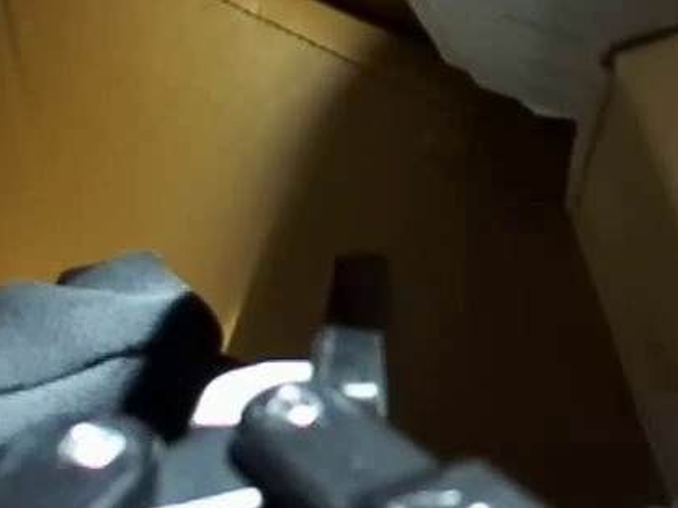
Query: distance from camera to the spot at pixel <276, 414>, in millimetres? A rough figure will do. Write numbers in words.
Result: one hundred eighteen millimetres
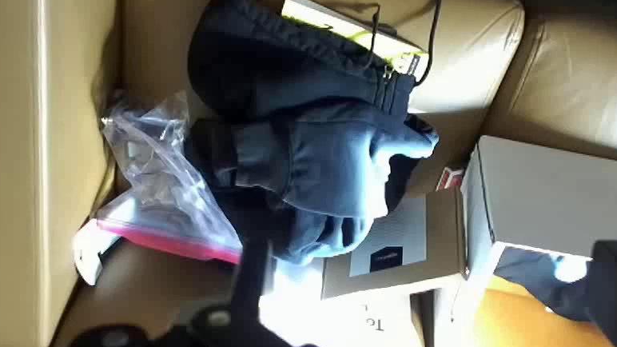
Query: distance from camera to the pink seal at pixel <172, 241>, in millimetres? A rough figure will do. Write numbers in words.
Result: nine hundred fourteen millimetres
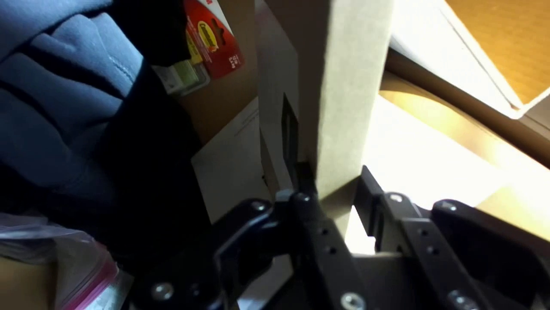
Query: distance from camera to the spot at pixel <507, 116>, in millimetres? A rough figure will do. Write numbers in words.
Result: two hundred thirty-seven millimetres
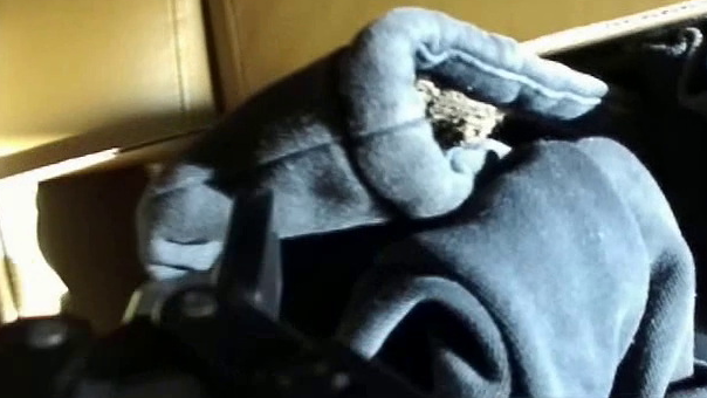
Query: distance from camera to the spot at pixel <561, 95>, in millimetres? A rough figure will do. Write numbers in words.
Result: two hundred ninety-one millimetres
